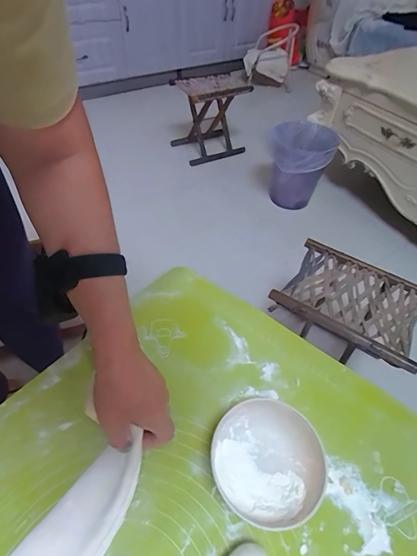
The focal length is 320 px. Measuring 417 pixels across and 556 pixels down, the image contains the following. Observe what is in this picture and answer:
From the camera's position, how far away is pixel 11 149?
0.909ft

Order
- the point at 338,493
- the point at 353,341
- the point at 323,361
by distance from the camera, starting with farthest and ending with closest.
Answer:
the point at 353,341
the point at 323,361
the point at 338,493

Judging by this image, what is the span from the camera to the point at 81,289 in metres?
0.289

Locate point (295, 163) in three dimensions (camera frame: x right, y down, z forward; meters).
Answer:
(0.325, -0.424, 1.192)

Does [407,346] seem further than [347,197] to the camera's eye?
No

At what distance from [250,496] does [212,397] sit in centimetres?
10.8

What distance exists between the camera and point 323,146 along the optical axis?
1.177 m

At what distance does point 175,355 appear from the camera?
1.403 feet

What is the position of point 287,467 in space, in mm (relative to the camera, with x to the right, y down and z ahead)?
(86, 204, 346)

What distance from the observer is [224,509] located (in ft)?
1.071

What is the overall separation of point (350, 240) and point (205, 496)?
143.6cm

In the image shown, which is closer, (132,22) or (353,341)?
(353,341)

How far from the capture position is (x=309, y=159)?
119.5 centimetres

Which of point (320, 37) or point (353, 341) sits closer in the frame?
point (353, 341)

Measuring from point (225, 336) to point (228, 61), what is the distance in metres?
2.405

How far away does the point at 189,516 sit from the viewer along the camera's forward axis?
320 mm

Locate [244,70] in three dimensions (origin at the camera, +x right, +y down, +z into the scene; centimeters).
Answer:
(24.2, -141.0, 217.8)

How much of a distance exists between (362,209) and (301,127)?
443 millimetres

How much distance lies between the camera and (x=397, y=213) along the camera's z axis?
4.104 feet

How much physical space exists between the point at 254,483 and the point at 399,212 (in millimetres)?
1232

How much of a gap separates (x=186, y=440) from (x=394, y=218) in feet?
4.147

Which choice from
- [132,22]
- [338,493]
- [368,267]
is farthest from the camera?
[132,22]

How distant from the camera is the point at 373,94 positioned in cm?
113.2
